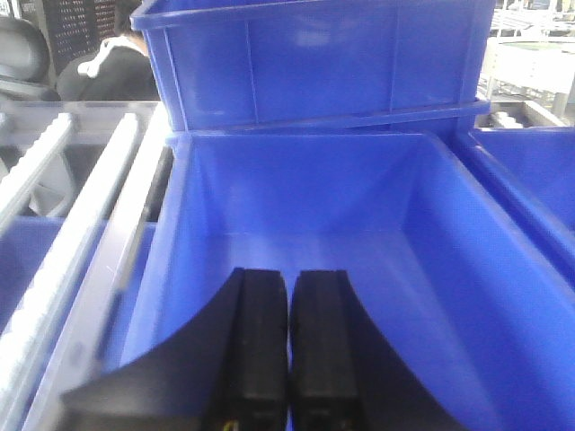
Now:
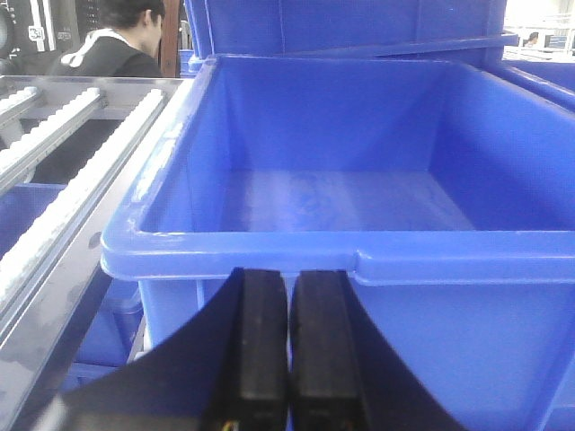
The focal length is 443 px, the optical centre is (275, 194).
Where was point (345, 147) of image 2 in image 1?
[320, 212]
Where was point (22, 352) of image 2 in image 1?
out of view
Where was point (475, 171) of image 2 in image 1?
[443, 256]
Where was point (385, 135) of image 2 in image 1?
[360, 200]
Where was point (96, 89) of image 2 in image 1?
[67, 114]
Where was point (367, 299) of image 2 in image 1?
out of view
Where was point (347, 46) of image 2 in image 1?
[321, 117]
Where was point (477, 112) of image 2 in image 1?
[446, 201]
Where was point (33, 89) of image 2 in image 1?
[2, 115]
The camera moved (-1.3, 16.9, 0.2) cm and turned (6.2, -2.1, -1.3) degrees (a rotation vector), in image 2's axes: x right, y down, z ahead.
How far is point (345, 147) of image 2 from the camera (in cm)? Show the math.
Match in image 1: (320, 212)
Lens distortion: small
With the camera's turn undone = (320, 212) rotated by (-6.2, 2.1, 1.3) degrees = (336, 262)
Shift in y = 262 − 147 = 115 px
Pixels from centre = 262 − 194 = 68 px
Depth = (focal length × move down − pixels from centre × move ahead) ÷ shift = (443 × 16.9 − 68 × 0.2) ÷ 115 = (7486.7 − 13.6) ÷ 115 = 7473.1 ÷ 115 = 65.0 cm
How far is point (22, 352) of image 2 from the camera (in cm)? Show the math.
Match in image 1: out of view, so can't triangulate
Depth by eye ≈ 32.8 cm
